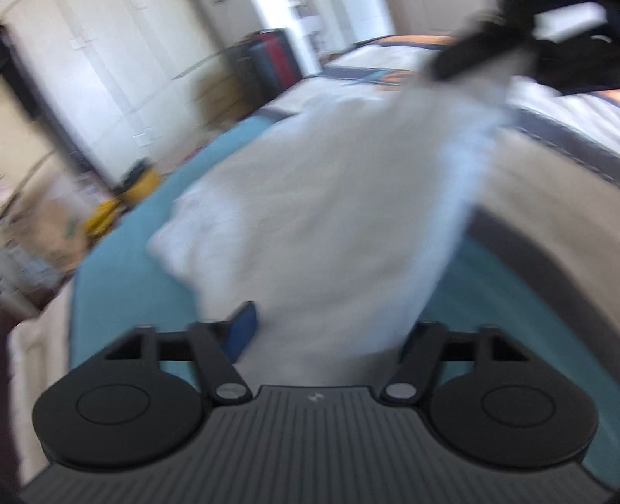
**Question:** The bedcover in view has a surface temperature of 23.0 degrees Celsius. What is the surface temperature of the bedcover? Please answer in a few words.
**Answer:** 23.0 degrees Celsius

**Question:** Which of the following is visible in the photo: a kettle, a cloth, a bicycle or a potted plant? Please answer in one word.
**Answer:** Cloth

**Question:** Tell me: the surface at x=132, y=142 or the bedcover seen at x=116, y=279, which is nearer the camera?
**Answer:** The bedcover seen at x=116, y=279 is in front.

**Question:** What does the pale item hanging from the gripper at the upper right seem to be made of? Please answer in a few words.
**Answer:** Soft fabric

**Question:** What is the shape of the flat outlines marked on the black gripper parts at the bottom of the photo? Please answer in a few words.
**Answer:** Round, like ovals

